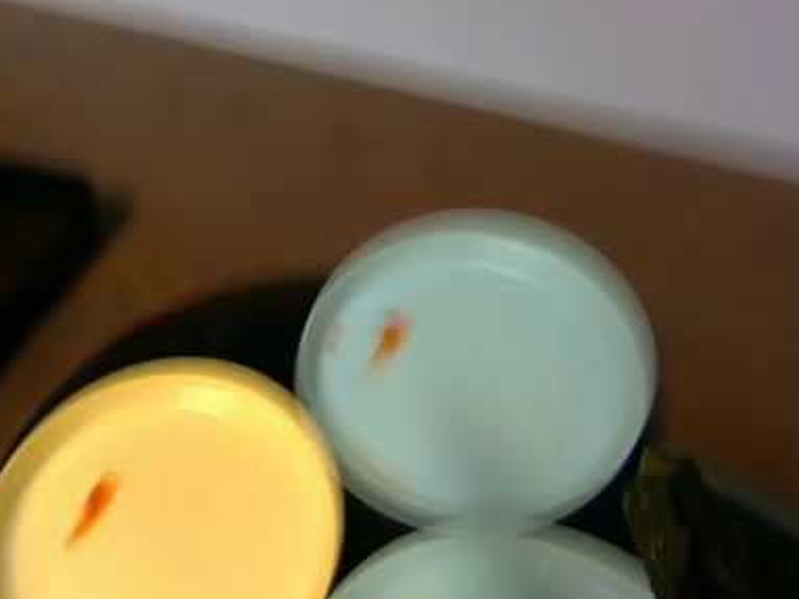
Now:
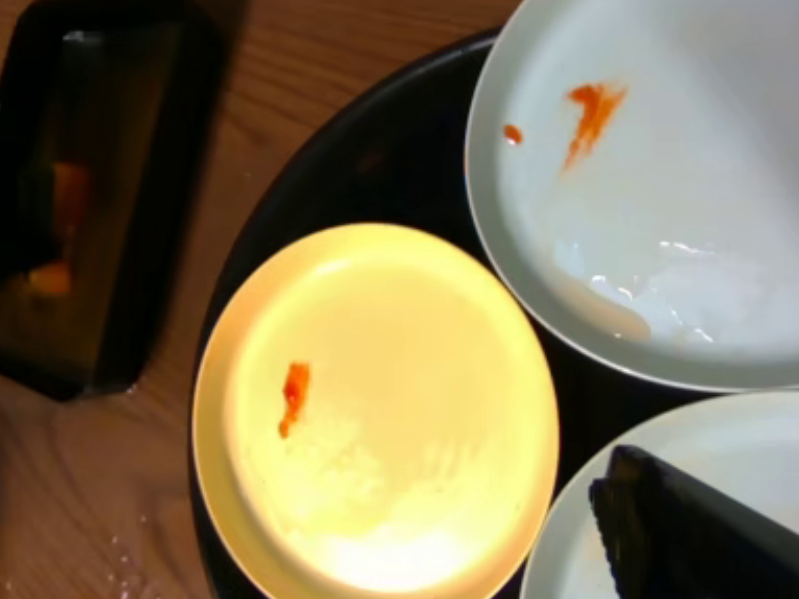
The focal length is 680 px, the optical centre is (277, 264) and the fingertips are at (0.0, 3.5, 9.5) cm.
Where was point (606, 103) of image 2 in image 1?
[397, 338]
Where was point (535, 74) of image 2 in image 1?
[353, 309]
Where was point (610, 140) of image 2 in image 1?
[398, 363]
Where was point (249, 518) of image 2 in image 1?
out of view
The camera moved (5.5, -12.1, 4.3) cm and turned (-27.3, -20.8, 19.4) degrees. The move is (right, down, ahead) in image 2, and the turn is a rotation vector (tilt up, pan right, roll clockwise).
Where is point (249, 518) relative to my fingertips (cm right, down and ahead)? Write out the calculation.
In image 1: out of view, so can't triangulate
Depth ~ 34.6 cm
Right of the camera = (x - centre x) * depth / focal length = (249 - 277) * 34.6 / 680 = -1.4 cm
Down from the camera = (y - centre y) * depth / focal length = (518 - 264) * 34.6 / 680 = 12.9 cm
Offset = (right, down, depth) - fingertips = (-1.4, 12.9, 34.6) - (0.0, 3.5, 9.5) = (-1.4, 9.4, 25.1) cm
Between the fingers? no
